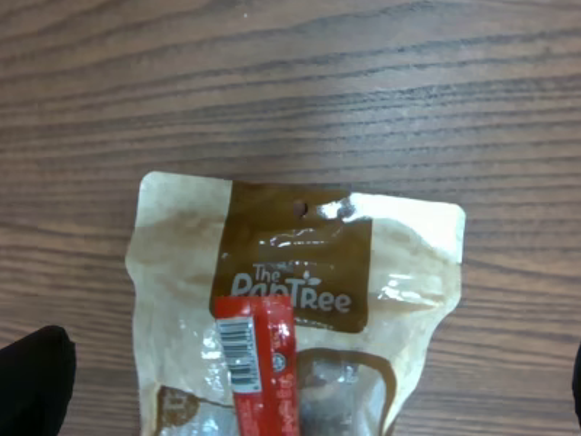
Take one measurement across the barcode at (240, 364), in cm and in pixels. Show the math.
Actual size ≈ 3.3 cm
Opposite edges: (234, 319), (244, 392)
Size in the image = √((244 − 234)² + (392 − 319)²) = 74 px
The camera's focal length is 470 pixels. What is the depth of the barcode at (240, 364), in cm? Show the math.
Distance = focal length × actual size ÷ size in the image = 470 × 3.3 ÷ 74 = 21.0 cm
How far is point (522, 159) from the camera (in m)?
0.231
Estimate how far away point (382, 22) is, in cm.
22.5
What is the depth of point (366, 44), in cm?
22.6
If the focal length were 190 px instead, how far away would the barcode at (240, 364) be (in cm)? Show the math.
Distance = focal length × actual size ÷ size in the image = 190 × 3.3 ÷ 74 = 8.5 cm
